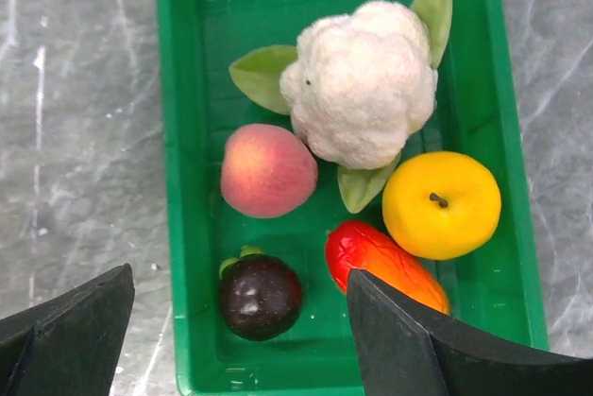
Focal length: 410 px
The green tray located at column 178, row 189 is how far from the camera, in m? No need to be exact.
0.29 m
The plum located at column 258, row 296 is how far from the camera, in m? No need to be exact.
0.29 m
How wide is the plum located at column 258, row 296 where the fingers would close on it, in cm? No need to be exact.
6 cm
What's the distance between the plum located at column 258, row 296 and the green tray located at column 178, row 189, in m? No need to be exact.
0.09 m
